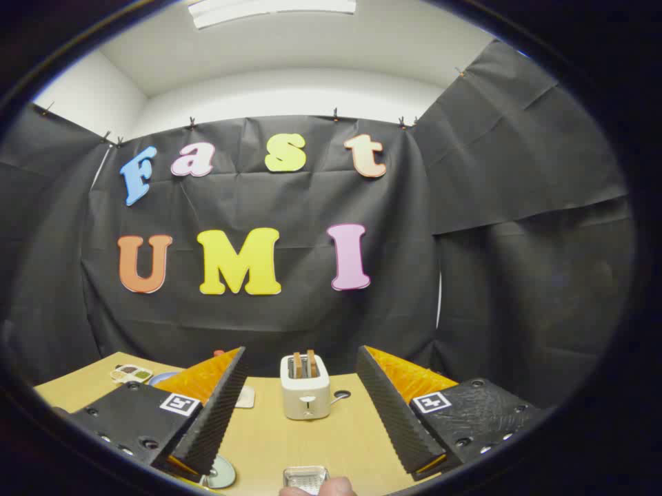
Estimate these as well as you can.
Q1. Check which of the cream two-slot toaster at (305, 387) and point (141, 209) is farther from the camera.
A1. Point (141, 209) is further away.

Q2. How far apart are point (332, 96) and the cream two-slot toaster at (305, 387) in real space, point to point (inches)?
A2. That's roughly 59.7in.

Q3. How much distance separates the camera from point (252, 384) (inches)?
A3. Maybe 23.7in.

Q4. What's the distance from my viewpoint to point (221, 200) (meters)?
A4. 0.806m.

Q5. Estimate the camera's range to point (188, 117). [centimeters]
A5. 82.7cm.

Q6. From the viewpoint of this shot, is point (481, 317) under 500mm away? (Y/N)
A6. N

